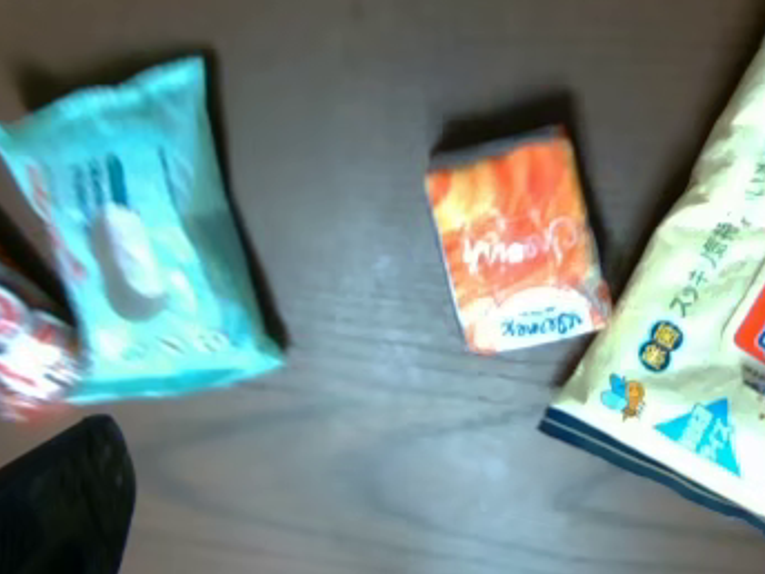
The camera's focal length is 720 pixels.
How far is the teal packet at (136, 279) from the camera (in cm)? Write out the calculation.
True size ≈ 12.0 cm
Edges: (86, 90), (168, 395)
Size in the image = sqrt((168 - 86)^2 + (395 - 90)^2) = 316 px
Depth = focal length * true size / size in the image = 720 * 12.0 / 316 = 27.3 cm
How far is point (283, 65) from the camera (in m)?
0.266
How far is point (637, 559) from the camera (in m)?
0.326
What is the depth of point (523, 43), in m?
0.260
